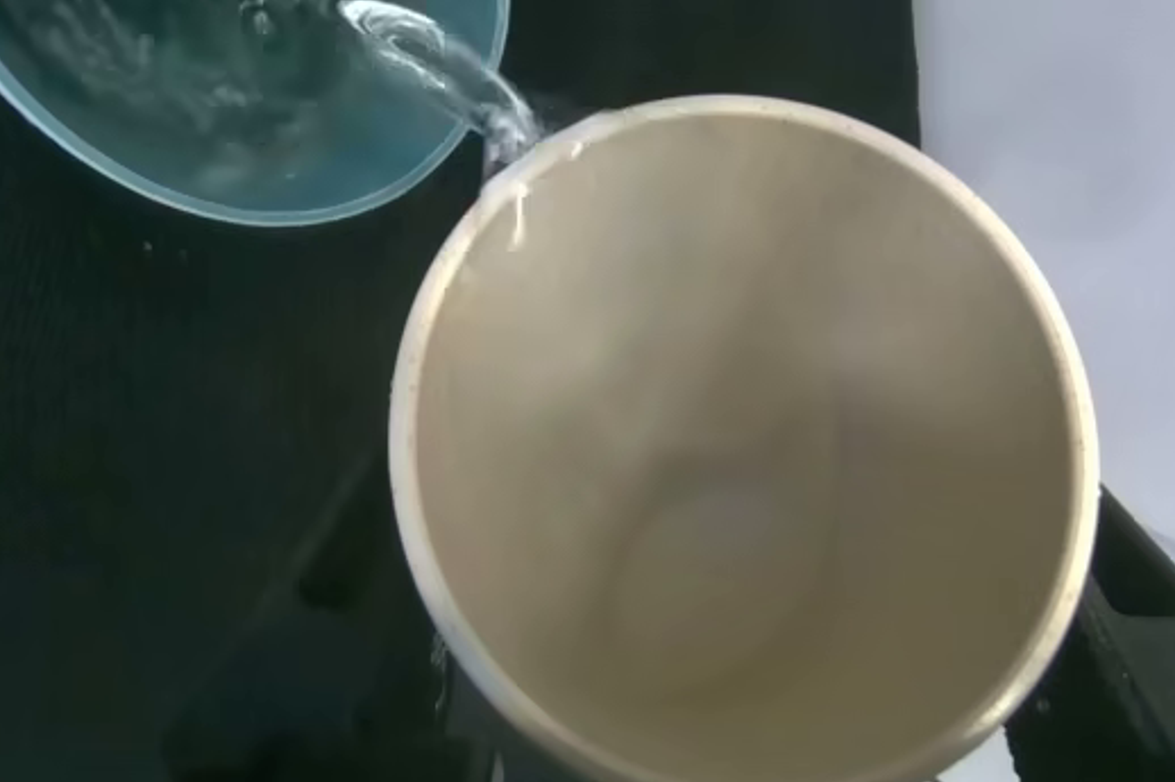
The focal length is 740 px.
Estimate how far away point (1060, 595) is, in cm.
7.2
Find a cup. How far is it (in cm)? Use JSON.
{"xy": [847, 454], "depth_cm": 11.5}
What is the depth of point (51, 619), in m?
0.205
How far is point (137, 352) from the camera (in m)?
0.194
